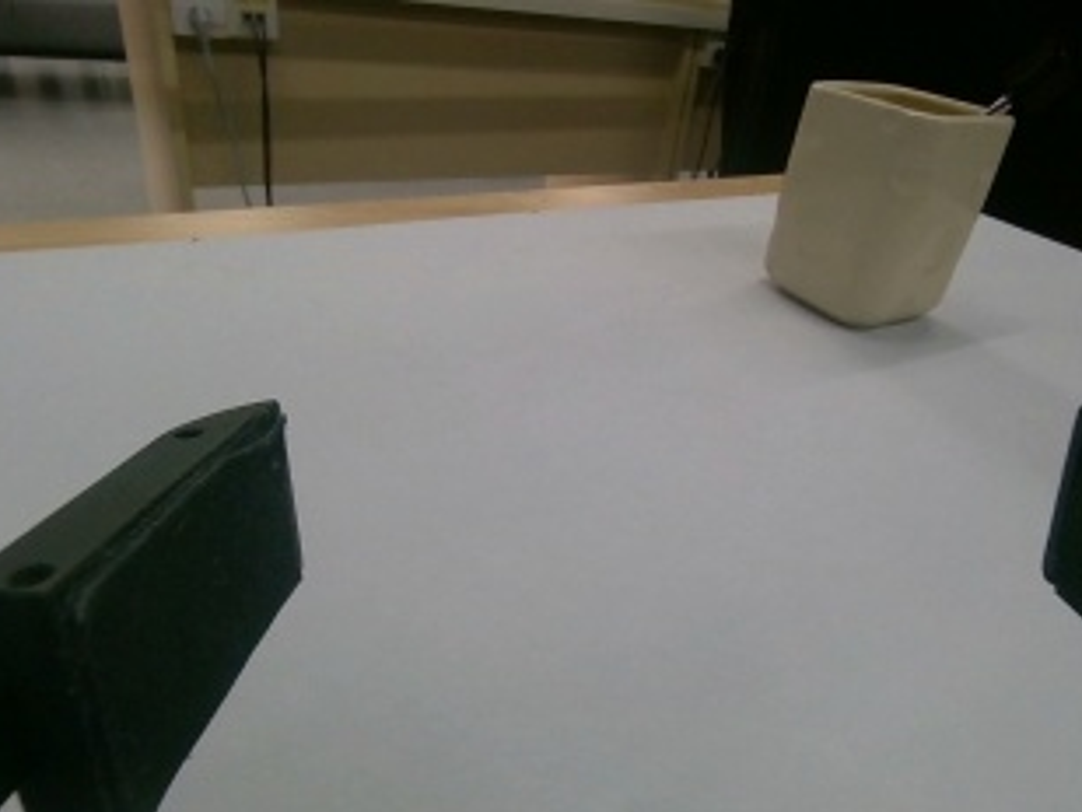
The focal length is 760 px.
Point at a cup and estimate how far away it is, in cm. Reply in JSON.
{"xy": [898, 148], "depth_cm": 34.4}
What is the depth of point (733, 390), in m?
0.32
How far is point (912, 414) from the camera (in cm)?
32.5
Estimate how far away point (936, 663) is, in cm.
20.8
